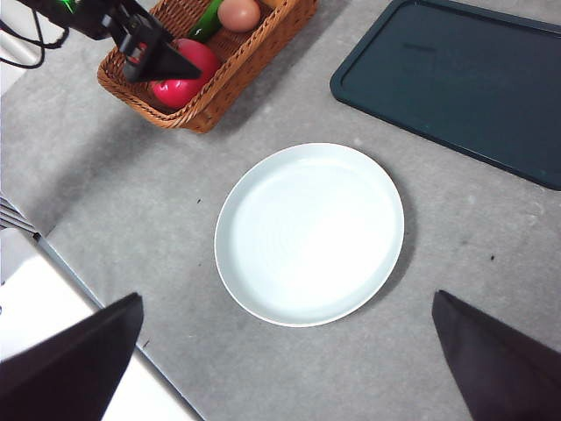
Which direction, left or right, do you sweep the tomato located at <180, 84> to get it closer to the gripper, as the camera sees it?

right

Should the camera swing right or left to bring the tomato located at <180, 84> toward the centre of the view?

left

